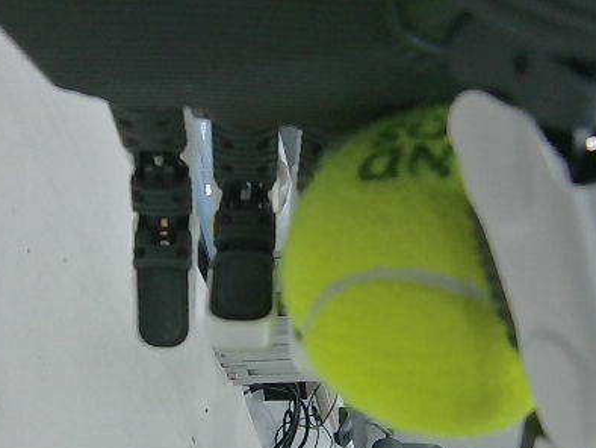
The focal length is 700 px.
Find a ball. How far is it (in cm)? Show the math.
Pixel: (407, 294)
Endpoints: (346, 140), (433, 436)
Size in pixels = √((433 − 346)² + (436 − 140)²) = 309 px
Physical size ≈ 4.9 cm
Distance from the camera = focal length × physical size / size in pixels = 700 × 4.9 / 309 = 11.1 cm
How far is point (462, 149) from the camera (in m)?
0.081
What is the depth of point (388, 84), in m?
0.090
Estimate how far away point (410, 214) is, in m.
0.098
